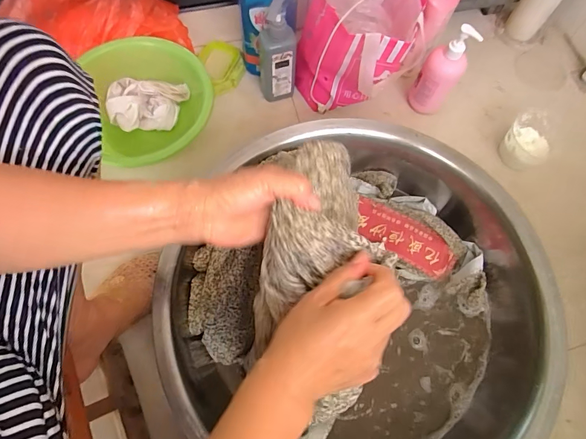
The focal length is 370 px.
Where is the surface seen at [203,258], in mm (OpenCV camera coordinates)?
(-131, 58, 539)

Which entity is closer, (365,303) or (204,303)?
(365,303)

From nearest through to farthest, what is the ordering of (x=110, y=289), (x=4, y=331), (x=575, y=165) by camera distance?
(x=4, y=331) → (x=110, y=289) → (x=575, y=165)

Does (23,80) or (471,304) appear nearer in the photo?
(23,80)

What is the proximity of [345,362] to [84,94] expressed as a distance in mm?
375

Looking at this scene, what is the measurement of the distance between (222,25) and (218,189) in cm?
71.6

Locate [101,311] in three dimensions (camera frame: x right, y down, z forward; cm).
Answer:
(-27.6, 13.3, 53.1)

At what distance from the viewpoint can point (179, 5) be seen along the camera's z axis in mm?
839

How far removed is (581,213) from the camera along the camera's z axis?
0.683 m

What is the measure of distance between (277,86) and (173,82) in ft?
0.681

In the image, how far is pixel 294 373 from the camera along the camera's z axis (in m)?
0.293

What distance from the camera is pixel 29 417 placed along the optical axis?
11.32 inches

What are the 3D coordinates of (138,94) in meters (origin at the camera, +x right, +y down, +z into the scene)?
(-0.304, -0.246, 0.722)

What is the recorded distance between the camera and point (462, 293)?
610 mm

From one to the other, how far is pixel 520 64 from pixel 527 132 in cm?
22.0

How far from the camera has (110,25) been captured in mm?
710

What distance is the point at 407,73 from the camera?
0.786 metres

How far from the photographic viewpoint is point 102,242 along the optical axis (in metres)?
0.308

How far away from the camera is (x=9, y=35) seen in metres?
0.334

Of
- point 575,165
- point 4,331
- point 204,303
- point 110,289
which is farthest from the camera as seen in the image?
point 575,165

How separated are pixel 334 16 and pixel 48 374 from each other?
1.922ft

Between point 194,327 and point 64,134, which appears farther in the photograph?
point 194,327

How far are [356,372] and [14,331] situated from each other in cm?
30.2
